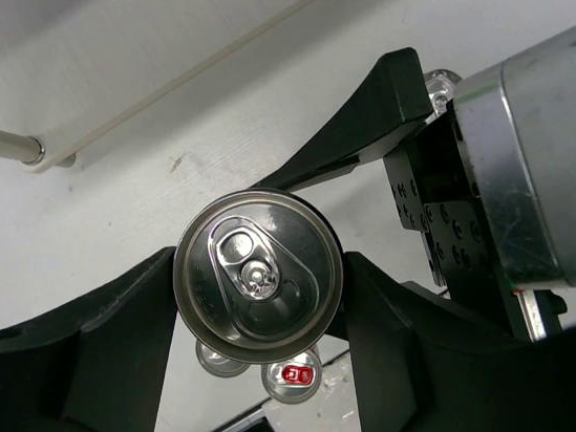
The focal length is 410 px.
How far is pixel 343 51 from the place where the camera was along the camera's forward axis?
0.472 m

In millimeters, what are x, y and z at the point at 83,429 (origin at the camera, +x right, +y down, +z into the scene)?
(-38, 40, 75)

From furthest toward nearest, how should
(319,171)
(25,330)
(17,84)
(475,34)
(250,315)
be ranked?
(475,34), (17,84), (319,171), (250,315), (25,330)

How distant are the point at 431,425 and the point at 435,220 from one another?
9.9 cm

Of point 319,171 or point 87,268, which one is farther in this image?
point 87,268

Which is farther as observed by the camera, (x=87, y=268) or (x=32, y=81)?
(x=87, y=268)

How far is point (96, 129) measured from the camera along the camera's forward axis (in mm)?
410

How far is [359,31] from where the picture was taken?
1.546 ft

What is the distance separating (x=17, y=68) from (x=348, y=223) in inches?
15.30

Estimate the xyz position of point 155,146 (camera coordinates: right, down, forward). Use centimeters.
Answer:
(-15.5, -8.2, 47.4)

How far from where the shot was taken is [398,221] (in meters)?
0.474

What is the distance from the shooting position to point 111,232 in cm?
47.6

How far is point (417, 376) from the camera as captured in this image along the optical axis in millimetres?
70

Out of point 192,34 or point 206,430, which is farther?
point 206,430

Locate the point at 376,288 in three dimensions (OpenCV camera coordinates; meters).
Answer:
(0.022, 0.018, 0.103)

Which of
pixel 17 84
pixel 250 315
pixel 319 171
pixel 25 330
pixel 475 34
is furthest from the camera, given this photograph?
pixel 475 34

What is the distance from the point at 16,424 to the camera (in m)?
0.060

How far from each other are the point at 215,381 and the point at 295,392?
165 mm

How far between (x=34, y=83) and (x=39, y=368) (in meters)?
0.442

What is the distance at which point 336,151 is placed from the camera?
157 mm

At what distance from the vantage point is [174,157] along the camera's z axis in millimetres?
474

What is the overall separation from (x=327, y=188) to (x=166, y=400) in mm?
311

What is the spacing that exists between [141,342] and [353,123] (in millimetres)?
99
